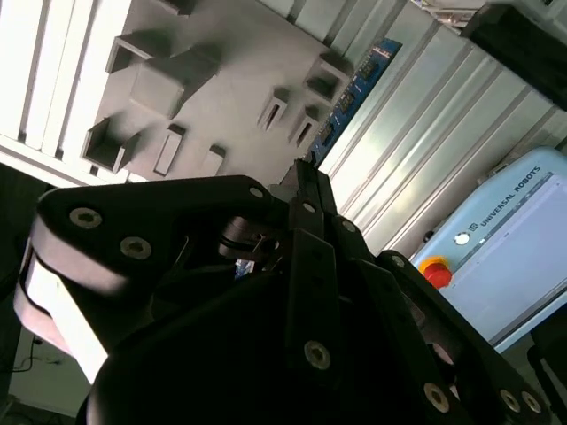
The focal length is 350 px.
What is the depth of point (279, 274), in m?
0.091
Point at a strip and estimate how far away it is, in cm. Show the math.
Pixel: (354, 89)
Opposite edges: (313, 156), (391, 40)
Apparent span = sqrt((391 - 313)^2 + (156 - 40)^2) = 140 px
Physical span: about 6.2 cm
Depth = focal length * physical span / apparent span = 350 * 6.2 / 140 = 15.5 cm
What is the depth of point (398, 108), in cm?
36.0
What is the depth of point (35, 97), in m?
0.360
